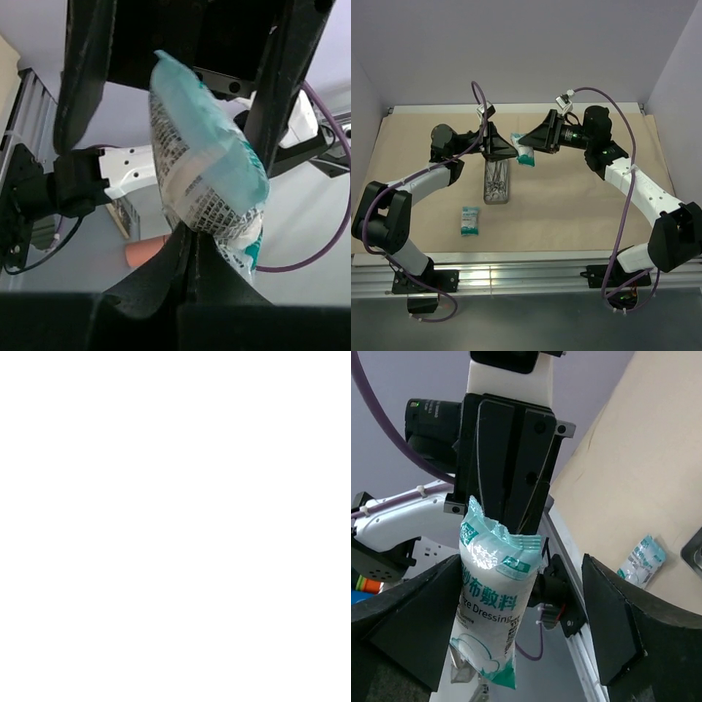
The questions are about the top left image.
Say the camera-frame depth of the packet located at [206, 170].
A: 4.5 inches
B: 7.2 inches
A
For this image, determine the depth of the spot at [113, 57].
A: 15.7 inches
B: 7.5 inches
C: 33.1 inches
B
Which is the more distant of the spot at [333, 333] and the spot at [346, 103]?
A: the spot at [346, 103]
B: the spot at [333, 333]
A
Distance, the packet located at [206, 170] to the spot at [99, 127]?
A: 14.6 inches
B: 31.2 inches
B
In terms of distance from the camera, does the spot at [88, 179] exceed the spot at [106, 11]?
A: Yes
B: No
A
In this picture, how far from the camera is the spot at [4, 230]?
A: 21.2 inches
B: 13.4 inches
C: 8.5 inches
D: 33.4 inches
A
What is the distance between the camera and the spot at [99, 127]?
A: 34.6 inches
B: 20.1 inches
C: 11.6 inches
A
